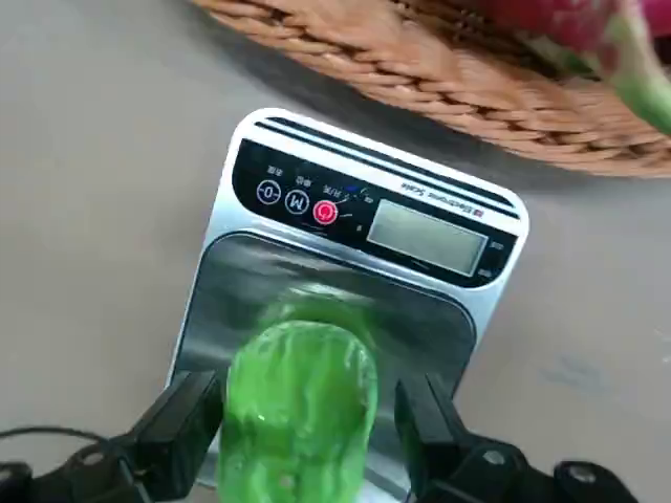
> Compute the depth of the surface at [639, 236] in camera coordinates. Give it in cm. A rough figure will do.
roughly 21 cm
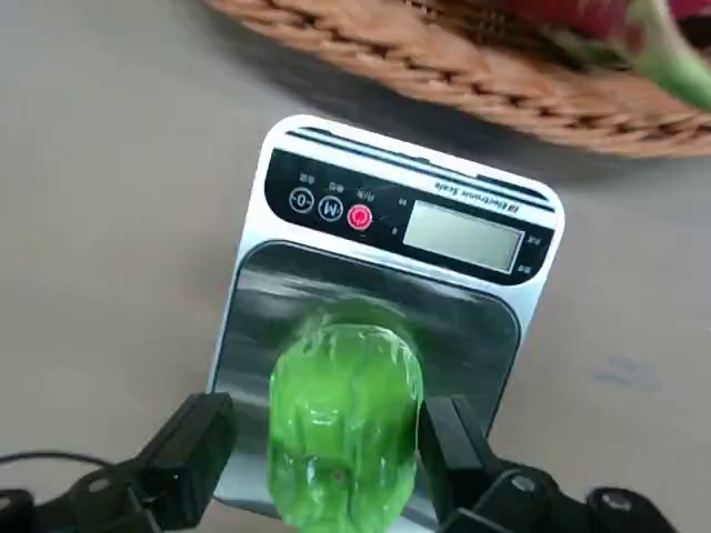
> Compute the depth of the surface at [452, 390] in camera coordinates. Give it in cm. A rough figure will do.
roughly 21 cm
